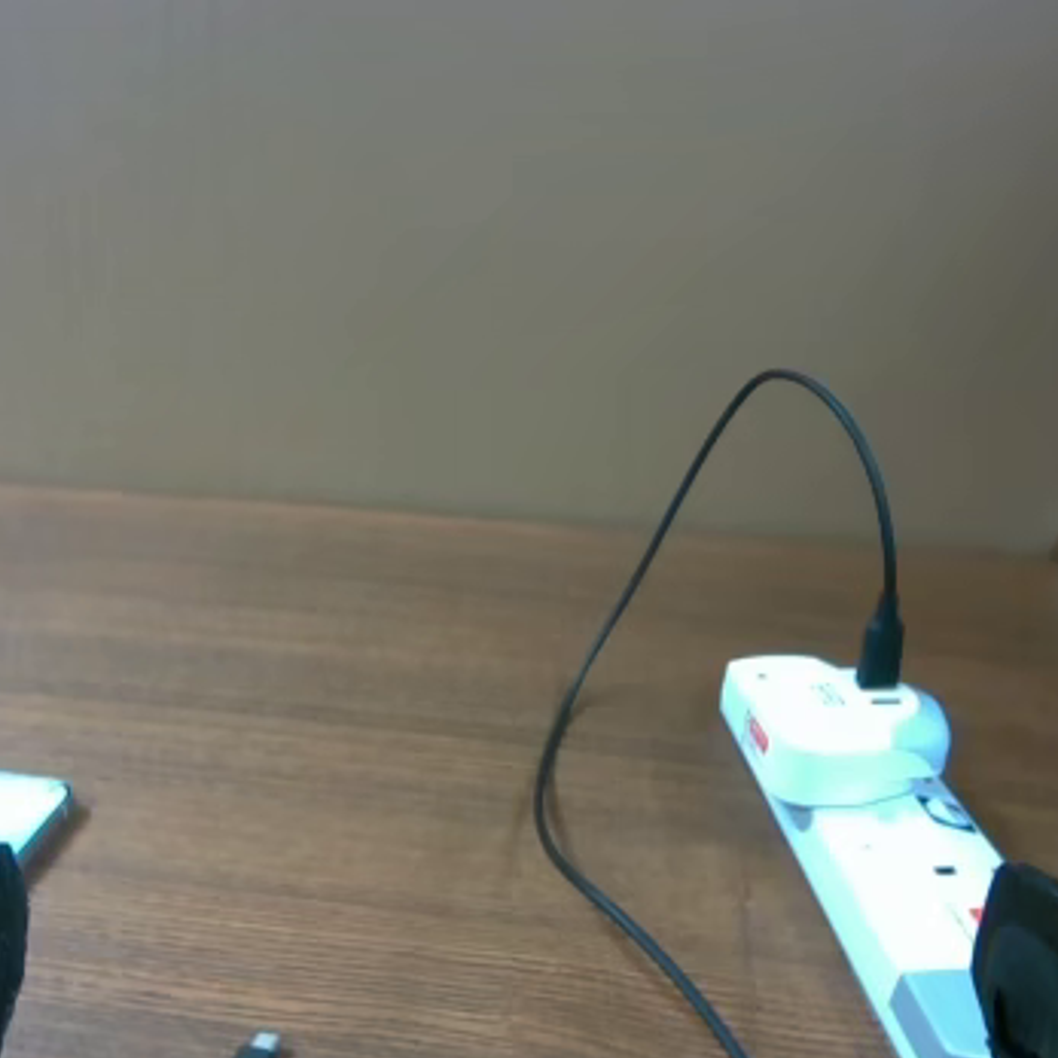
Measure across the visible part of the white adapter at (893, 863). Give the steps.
Physical span ≈ 6.3 cm
Edge pixels: (820, 900), (973, 824)
Span in pixels = √((973 - 820)² + (900 - 824)²) = 171 px
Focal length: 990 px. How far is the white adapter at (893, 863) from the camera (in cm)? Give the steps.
Depth = focal length · physical span / span in pixels = 990 · 6.3 / 171 = 36.5 cm
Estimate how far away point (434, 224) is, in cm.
58.0
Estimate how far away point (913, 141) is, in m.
0.540
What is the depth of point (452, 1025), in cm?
30.0
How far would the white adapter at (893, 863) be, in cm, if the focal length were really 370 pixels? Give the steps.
Depth = focal length · physical span / span in pixels = 370 · 6.3 / 171 = 13.6 cm
